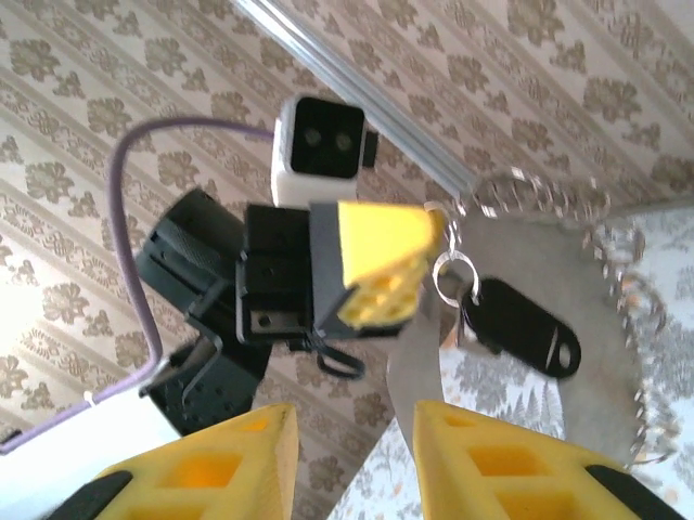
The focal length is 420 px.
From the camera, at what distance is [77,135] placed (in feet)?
2.245

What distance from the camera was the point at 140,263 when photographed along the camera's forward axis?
0.268 m

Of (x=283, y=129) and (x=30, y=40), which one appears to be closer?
(x=283, y=129)

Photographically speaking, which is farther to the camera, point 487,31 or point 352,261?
point 487,31

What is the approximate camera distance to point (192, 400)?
27.9cm

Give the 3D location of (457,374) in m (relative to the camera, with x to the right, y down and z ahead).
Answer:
(0.173, 0.185, 0.682)

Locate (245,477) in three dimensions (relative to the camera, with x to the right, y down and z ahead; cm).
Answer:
(-1.5, 3.2, 6.2)

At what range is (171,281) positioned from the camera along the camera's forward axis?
26.7 centimetres

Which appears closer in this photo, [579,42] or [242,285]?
[242,285]

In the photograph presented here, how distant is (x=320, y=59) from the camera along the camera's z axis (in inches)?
30.14

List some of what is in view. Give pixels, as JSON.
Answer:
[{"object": "keyring", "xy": [521, 326]}]

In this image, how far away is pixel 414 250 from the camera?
150mm

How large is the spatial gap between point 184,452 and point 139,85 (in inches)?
31.14

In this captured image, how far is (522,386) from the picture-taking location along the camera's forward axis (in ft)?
1.794

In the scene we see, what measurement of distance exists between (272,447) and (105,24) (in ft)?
2.797

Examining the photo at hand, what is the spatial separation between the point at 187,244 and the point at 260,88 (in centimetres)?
59.4

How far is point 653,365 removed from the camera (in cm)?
41.7

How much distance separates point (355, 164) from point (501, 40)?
41.2 cm
